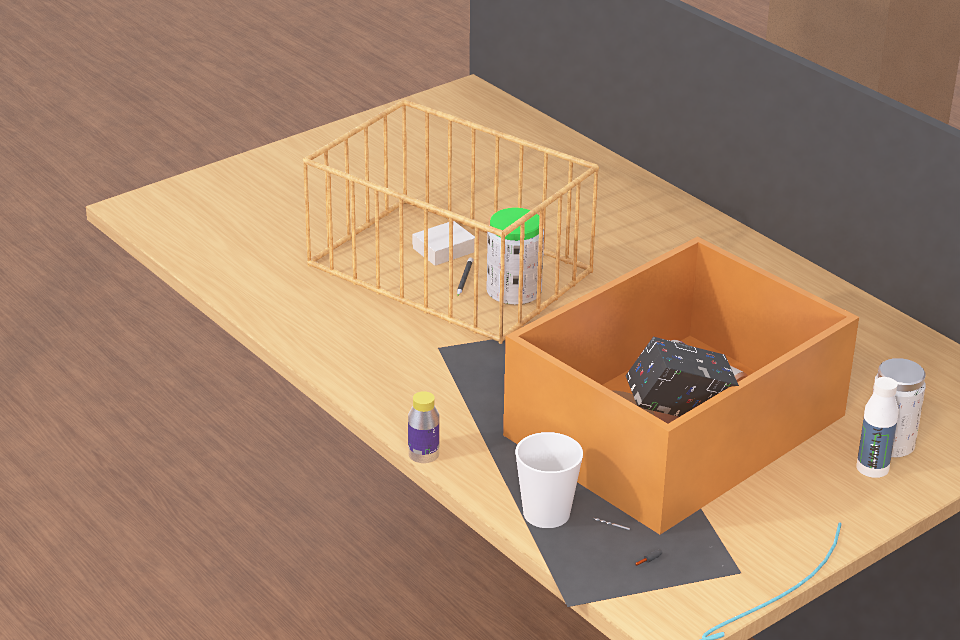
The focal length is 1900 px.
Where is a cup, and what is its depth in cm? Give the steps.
Pixel: (548, 477)
Endpoints: (549, 432), (549, 527)
Size in the image = 527 - 432 = 95 px
True size ~ 12.6 cm
Distance from the camera = focal length * true size / size in the image = 1900 * 12.6 / 95 = 252.0 cm
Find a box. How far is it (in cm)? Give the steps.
Pixel: (677, 377)
Endpoints: (630, 368), (721, 390)
Size in the image = sqrt((721 - 630)**2 + (390 - 368)**2) = 94 px
True size ~ 12.4 cm
Distance from the camera = focal length * true size / size in the image = 1900 * 12.4 / 94 = 250.6 cm
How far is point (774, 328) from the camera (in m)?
2.785
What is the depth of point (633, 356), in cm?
284.1
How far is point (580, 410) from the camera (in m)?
2.556
